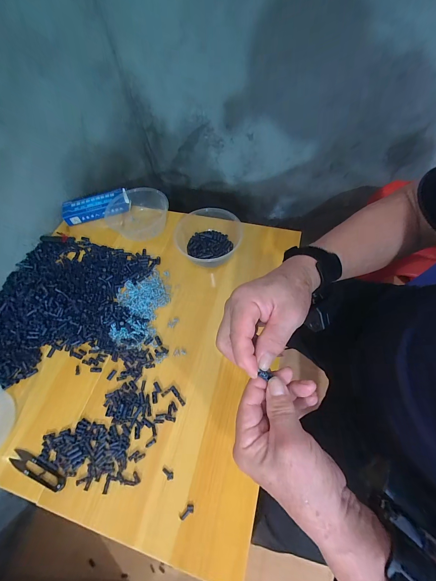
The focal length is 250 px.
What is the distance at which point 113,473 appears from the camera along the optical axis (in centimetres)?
36.5

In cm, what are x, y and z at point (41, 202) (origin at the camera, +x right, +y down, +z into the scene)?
(-44.2, -21.9, 62.5)

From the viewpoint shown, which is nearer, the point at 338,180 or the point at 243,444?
the point at 243,444

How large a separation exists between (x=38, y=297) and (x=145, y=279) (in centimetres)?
19.9

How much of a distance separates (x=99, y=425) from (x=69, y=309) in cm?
21.7

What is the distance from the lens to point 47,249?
0.572 meters

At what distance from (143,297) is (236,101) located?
0.650 m

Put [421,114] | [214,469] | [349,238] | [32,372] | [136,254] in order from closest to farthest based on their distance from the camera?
[349,238] < [214,469] < [32,372] < [136,254] < [421,114]

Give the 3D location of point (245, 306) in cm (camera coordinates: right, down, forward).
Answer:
(2.6, 1.5, 23.4)

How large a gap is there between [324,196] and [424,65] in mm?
381

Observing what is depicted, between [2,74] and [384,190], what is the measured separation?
0.954 metres

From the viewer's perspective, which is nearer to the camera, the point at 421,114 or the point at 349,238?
the point at 349,238

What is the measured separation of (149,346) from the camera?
1.495ft

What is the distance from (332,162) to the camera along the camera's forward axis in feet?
2.635

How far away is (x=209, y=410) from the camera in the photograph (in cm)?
40.1

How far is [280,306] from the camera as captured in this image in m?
0.238

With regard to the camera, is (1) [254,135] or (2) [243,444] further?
(1) [254,135]

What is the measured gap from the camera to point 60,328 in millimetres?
470

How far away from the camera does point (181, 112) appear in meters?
0.725

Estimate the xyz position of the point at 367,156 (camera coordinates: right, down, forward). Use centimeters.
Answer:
(45.7, -40.9, 76.4)

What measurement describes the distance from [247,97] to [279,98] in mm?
90

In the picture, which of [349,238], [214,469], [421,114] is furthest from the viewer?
[421,114]

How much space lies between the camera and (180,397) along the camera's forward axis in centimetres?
41.1
